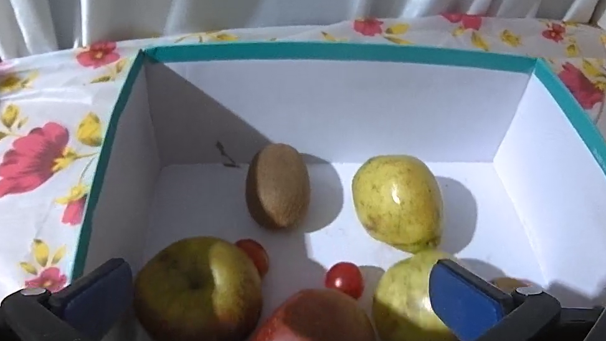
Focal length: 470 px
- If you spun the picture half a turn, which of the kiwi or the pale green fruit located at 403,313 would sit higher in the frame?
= the pale green fruit
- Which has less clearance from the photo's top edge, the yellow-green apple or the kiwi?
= the kiwi
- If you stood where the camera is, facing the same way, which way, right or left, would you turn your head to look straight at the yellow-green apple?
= left
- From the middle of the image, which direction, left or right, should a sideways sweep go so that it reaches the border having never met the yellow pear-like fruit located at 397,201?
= left
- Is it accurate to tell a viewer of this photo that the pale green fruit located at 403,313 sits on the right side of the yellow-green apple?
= yes
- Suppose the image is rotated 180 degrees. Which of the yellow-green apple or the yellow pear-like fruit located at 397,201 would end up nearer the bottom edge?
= the yellow pear-like fruit
